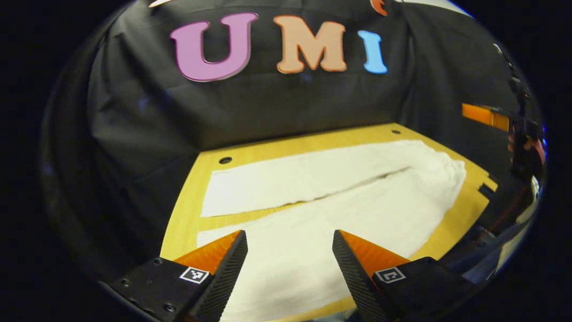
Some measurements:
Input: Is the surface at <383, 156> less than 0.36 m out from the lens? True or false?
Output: False
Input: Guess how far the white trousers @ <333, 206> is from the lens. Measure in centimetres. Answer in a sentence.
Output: Seen from the camera, the white trousers @ <333, 206> lies at a depth of 32.7 cm.
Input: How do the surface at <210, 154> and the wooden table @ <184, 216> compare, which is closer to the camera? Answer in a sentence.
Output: Between the surface at <210, 154> and the wooden table @ <184, 216>, the one more in the foreground is the wooden table @ <184, 216>.
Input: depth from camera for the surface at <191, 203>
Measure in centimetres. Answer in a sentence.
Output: The range from the camera to the surface at <191, 203> is 35.4 cm.
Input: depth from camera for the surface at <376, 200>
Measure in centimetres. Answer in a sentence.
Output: The camera sees the surface at <376, 200> at a depth of 32.1 cm.
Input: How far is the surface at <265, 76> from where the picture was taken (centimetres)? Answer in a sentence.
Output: From the lens, the surface at <265, 76> is about 52.1 cm away.
